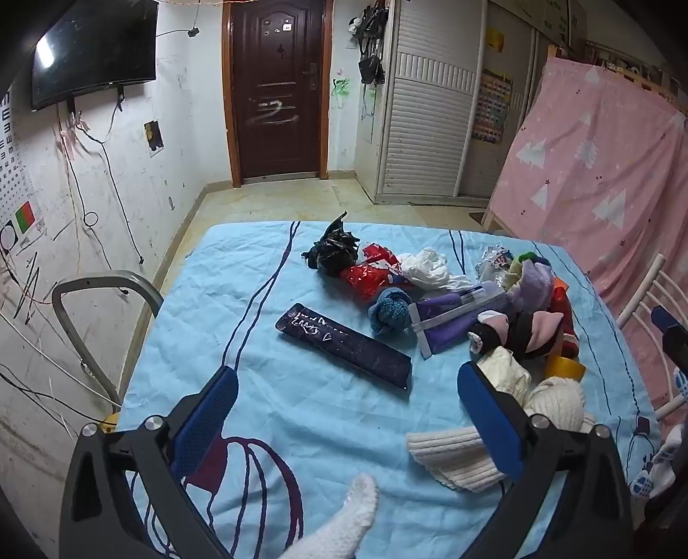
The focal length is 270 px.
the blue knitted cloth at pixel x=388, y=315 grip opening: 0.032 m
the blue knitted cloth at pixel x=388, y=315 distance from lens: 0.198 m
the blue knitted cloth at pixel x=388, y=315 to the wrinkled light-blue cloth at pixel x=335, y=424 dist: 0.088 m
